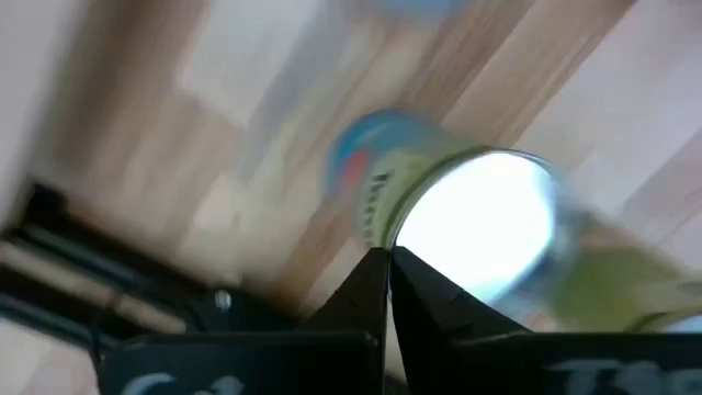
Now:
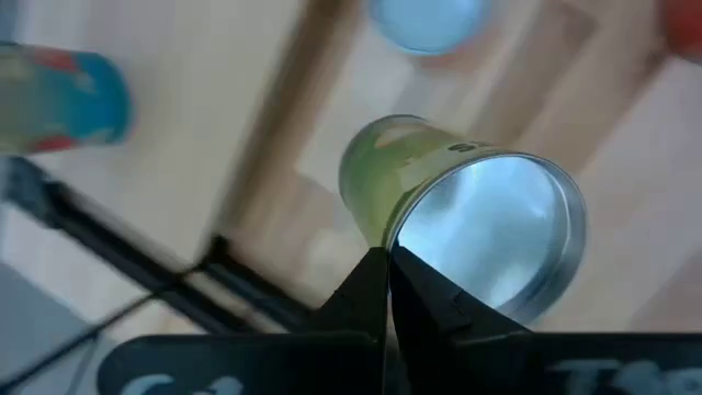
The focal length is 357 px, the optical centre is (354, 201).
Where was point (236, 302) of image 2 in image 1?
[86, 282]
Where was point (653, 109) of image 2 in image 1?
[624, 39]
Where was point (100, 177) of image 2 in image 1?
out of view
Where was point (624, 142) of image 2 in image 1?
[591, 76]
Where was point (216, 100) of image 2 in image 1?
out of view
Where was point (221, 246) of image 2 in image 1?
[46, 201]
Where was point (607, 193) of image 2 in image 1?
[564, 136]
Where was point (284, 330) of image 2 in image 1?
[165, 313]
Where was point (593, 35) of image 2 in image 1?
out of view
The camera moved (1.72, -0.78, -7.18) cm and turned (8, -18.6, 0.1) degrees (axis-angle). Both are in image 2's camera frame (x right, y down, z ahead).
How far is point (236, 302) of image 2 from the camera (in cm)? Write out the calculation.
Match in image 1: (86, 282)
Lens distortion: small
With the camera's turn undone = (86, 282) rotated by (-8, 18.6, -0.1) degrees = (230, 319)
Disparity in y = 319 - 302 = 17 px
Pixels from centre = 319 - 201 = 118 px
Depth = (focal length * move down - pixels from centre * move ahead) / disparity = (357 * (-0.78) - 118 * (-7.18)) / 17 = (-278.46 - (-847.24)) / 17 = 568.78 / 17 = 33.5 cm
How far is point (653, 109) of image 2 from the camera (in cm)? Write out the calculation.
Match in image 1: (624, 39)
Lens distortion: small
With the camera's turn undone = (624, 39) rotated by (-8, 18.6, -0.1) degrees = (845, 45)
Disparity in x = 845 - 653 = 192 px
Pixels from centre = 845 - 354 = 491 px
Depth = (focal length * move right - pixels from centre * move ahead) / disparity = (357 * 1.72 - 491 * (-7.18)) / 192 = (614.04 - (-3525.38)) / 192 = 4139.42 / 192 = 21.6 cm
